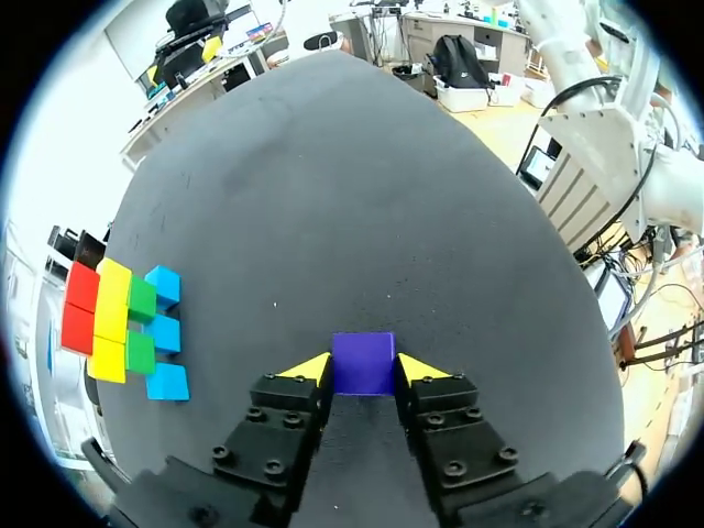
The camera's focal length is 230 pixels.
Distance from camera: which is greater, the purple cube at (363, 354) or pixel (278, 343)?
Pixel (278, 343).
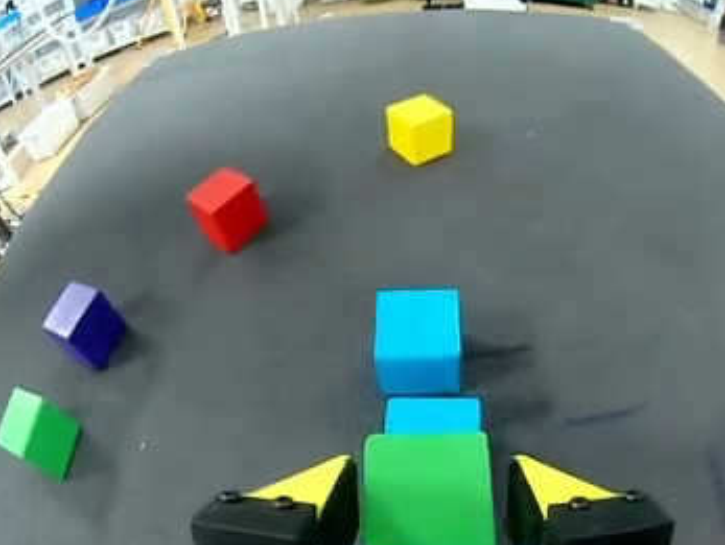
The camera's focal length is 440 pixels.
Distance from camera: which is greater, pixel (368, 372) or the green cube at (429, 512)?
Pixel (368, 372).
